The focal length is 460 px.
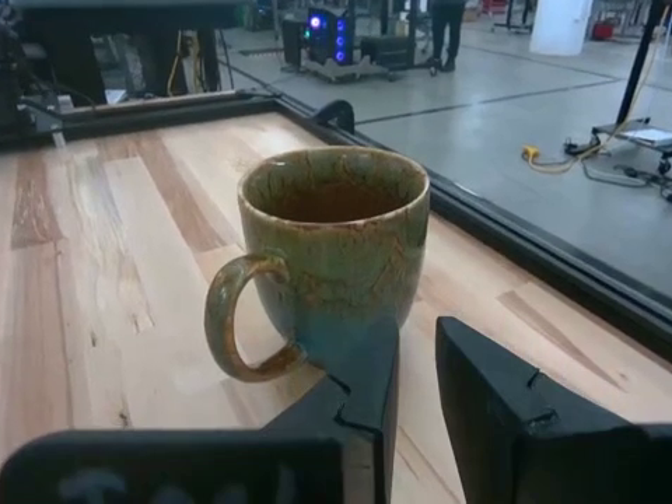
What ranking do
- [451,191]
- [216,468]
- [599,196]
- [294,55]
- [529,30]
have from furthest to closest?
[529,30] > [294,55] > [599,196] > [451,191] > [216,468]

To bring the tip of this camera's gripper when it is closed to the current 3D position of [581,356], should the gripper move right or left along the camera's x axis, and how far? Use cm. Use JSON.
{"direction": "right", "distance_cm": 14.0}

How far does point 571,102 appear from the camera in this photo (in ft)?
13.723

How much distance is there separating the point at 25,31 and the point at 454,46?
527.6cm

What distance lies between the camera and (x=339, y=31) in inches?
188.45

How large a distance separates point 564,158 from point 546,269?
313.2cm

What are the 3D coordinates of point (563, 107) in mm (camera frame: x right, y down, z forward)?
(2122, -1351, 4063)

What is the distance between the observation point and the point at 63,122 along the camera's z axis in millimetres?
667

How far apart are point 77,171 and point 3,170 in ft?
0.286

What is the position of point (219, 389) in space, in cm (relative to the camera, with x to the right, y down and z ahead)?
(-6.7, 8.0, 26.8)

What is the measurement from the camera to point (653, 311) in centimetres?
29.1

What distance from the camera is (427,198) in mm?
231

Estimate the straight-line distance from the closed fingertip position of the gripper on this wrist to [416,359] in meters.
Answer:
0.187

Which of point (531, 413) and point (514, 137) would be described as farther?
point (514, 137)

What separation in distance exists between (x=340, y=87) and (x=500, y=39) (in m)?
2.955

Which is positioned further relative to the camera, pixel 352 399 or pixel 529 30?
pixel 529 30

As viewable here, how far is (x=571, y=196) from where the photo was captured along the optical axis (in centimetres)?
255.4

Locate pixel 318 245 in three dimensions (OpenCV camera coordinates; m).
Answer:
(-0.007, -0.003, 0.207)

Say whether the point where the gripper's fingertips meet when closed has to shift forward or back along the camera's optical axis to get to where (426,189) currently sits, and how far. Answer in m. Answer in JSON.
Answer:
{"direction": "forward", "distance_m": 0.120}

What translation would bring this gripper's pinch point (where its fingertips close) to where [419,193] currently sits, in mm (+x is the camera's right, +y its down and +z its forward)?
(26, -51, 137)

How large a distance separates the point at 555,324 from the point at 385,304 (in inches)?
5.87

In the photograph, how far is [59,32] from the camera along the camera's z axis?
91.2 centimetres

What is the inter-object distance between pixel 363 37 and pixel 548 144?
8.494 ft

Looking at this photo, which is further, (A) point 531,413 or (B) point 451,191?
(B) point 451,191

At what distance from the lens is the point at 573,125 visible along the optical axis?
11.930 ft

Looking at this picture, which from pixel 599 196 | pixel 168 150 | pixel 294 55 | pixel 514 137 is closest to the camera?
pixel 168 150

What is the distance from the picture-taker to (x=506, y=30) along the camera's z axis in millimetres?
6481
